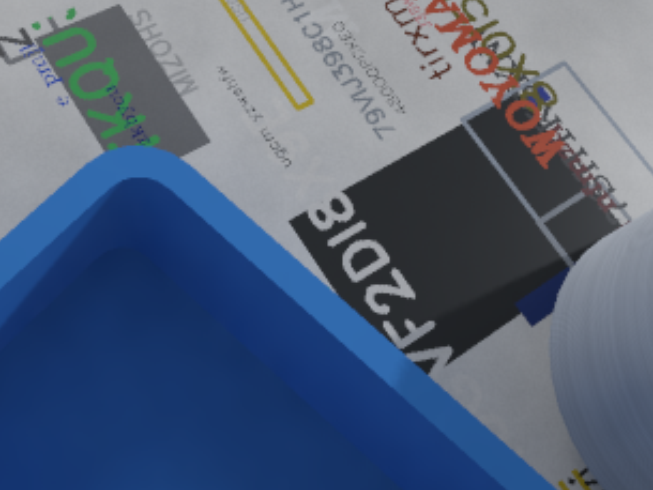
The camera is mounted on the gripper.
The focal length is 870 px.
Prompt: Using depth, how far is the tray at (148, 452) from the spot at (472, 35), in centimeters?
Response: 14.7 cm

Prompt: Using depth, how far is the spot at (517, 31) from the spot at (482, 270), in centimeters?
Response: 7.7 cm

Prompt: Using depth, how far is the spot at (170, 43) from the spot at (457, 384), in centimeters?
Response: 11.1 cm

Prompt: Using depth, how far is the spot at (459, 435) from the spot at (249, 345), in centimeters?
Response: 5.4 cm

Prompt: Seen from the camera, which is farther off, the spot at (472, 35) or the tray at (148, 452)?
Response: the spot at (472, 35)

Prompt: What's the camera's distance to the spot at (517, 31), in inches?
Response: 10.1 in

